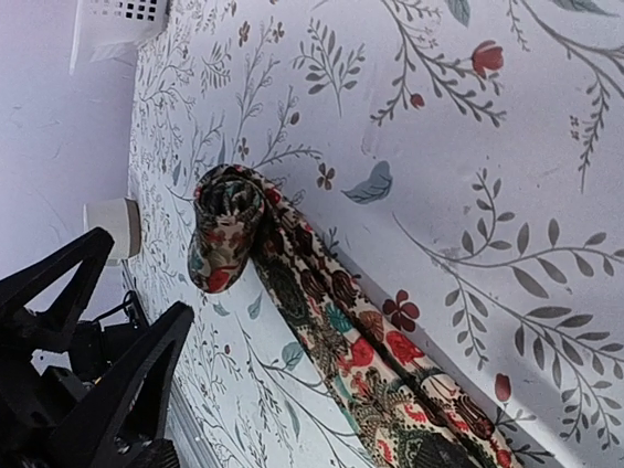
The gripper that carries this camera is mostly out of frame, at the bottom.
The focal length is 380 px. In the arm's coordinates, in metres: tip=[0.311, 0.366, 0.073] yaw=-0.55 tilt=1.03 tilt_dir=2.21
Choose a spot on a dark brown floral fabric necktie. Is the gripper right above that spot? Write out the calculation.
Dark brown floral fabric necktie: pixel (397, 397)
Spot straight below the gripper: (421, 398)
Gap right in the image ≈ -0.010 m
Gap up in the image ≈ -0.004 m
Image right, in the arm's axes = (cos(yaw), sin(yaw)) = (cos(-0.55), sin(-0.55)) = (0.853, -0.523)
Image up, in the arm's axes = (-sin(yaw), cos(yaw)) = (0.523, 0.853)
Move = gap right × image right + gap up × image up = -0.010 × (0.853, -0.523) + (-0.004) × (0.523, 0.853) = (-0.011, 0.002) m
Target = tip + move = (0.311, 0.366) + (-0.011, 0.002) = (0.300, 0.368) m
Distance to move = √((-0.011)² + 0.002²) = 0.011 m
Lined up (within 0.02 m)? 0.011 < 0.02, so yes
